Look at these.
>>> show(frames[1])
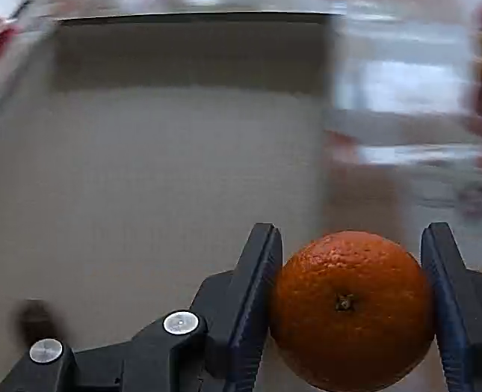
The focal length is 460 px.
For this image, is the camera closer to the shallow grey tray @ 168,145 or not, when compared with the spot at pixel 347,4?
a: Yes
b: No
a
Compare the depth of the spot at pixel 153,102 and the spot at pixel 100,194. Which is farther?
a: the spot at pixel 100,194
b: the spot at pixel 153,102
b
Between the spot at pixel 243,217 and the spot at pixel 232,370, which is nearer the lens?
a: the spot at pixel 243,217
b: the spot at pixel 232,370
b
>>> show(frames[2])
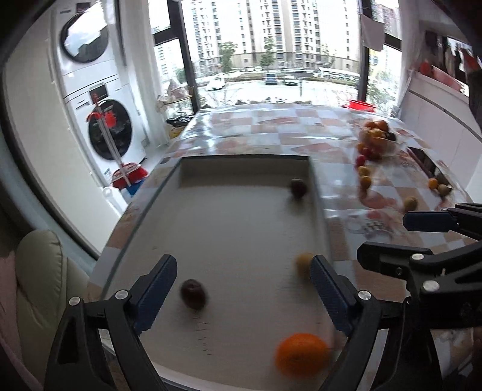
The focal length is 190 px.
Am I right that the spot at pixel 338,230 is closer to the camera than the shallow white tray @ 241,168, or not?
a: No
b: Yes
b
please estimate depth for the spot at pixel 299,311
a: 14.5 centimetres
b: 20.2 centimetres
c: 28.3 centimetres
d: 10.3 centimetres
a
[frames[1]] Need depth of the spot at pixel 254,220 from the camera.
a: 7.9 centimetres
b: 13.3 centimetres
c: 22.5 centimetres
c
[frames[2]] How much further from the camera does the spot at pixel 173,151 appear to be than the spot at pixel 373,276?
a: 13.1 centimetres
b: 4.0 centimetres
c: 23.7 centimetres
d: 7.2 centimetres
c
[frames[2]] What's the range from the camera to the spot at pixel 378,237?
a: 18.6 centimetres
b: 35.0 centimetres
a
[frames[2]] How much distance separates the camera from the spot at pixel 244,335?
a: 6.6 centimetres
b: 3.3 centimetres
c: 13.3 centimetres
c
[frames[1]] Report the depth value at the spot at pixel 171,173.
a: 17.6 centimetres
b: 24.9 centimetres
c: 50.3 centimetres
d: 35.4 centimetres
b
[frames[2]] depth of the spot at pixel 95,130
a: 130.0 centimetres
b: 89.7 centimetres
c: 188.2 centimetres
b
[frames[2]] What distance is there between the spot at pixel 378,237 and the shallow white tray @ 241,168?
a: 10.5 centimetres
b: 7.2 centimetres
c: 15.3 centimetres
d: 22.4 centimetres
d
